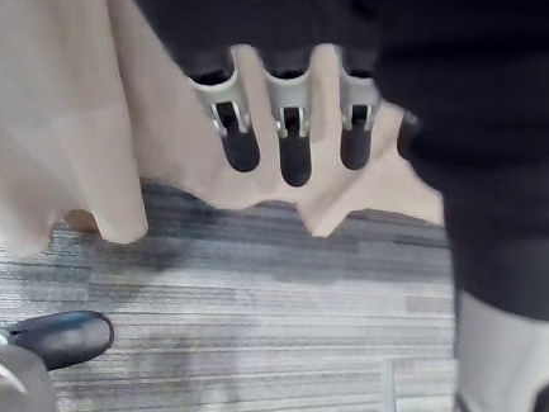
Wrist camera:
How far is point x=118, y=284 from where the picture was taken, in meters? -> 0.549 m or so.
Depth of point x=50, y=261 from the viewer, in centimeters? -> Looks like 53.3 cm.
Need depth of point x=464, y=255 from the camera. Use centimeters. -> 6.5 cm or so.
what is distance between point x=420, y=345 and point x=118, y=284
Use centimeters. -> Estimated: 51.8 cm.
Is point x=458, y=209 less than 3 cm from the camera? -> No
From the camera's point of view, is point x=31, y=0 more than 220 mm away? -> No
